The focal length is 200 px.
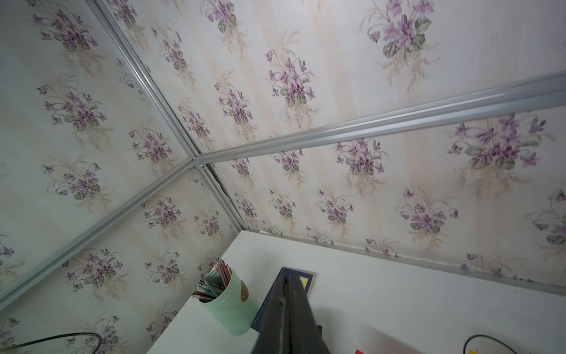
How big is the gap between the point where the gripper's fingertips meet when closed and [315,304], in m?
0.535

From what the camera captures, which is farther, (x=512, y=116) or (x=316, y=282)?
(x=316, y=282)

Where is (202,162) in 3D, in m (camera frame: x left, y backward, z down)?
(0.328, -0.787, -0.050)

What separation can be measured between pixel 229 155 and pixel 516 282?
0.783 m

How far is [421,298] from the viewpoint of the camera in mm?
458

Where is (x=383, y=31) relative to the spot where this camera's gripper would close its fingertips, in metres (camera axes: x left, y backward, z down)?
(-0.163, -0.236, -0.275)

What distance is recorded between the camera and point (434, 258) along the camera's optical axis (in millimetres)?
519

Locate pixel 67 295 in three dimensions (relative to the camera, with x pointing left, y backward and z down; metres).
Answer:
(0.609, -0.556, 0.312)

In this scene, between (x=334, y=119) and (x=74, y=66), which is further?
(x=74, y=66)

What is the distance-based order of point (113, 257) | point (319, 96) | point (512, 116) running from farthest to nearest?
1. point (113, 257)
2. point (319, 96)
3. point (512, 116)

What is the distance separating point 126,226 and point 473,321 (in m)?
0.950

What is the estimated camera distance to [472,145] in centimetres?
35.8

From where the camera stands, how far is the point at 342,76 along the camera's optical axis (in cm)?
40.2

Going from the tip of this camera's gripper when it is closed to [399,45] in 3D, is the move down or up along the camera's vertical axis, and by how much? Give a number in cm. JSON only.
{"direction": "up", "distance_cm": 25.3}

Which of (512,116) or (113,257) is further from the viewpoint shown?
(113,257)

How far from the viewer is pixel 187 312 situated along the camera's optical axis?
708 mm

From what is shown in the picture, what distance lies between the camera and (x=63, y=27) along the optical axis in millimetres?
559

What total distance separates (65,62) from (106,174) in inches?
12.08

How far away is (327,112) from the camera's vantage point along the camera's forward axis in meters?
0.461

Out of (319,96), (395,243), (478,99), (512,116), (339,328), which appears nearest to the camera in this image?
(478,99)

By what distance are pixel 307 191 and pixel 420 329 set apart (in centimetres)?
40.2

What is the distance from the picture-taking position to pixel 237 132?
65.3 cm

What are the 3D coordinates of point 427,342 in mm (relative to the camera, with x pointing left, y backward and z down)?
(-286, -398, 313)

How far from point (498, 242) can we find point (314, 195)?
16.65 inches

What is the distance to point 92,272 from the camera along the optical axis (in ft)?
1.948

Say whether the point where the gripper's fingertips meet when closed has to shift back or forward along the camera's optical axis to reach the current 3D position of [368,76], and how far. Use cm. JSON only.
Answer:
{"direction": "forward", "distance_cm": 28.4}

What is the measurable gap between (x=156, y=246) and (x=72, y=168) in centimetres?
33.5
